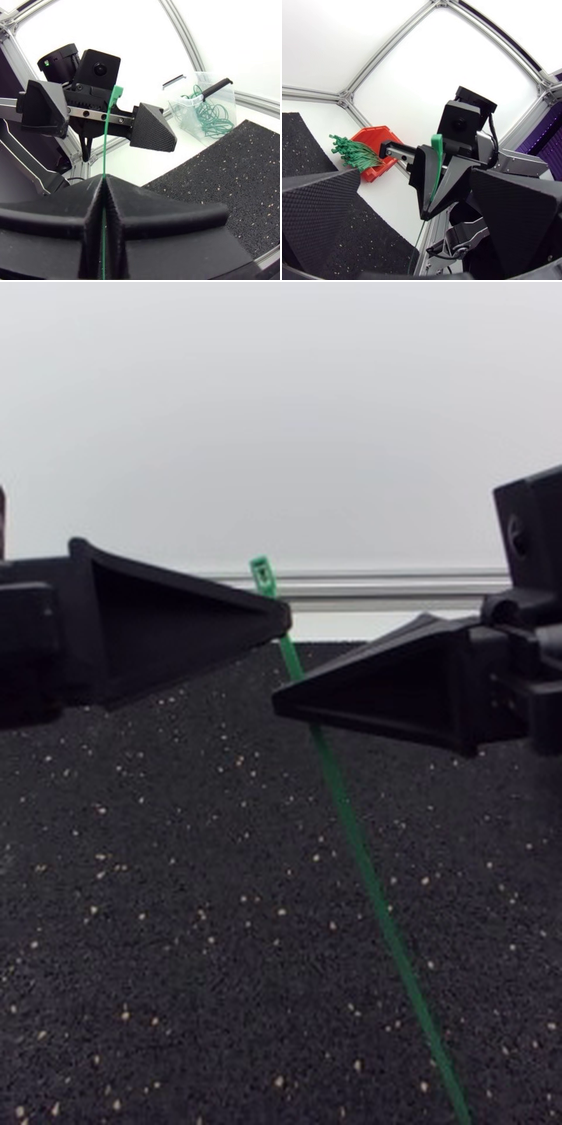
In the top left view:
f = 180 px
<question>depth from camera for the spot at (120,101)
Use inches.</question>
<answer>around 31.4 inches</answer>
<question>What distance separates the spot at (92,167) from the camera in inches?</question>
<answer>around 30.3 inches</answer>
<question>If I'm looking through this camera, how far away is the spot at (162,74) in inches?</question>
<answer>around 31.5 inches</answer>
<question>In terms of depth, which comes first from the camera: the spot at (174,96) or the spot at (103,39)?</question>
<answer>the spot at (174,96)</answer>
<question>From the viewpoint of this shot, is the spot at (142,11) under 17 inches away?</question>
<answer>no</answer>
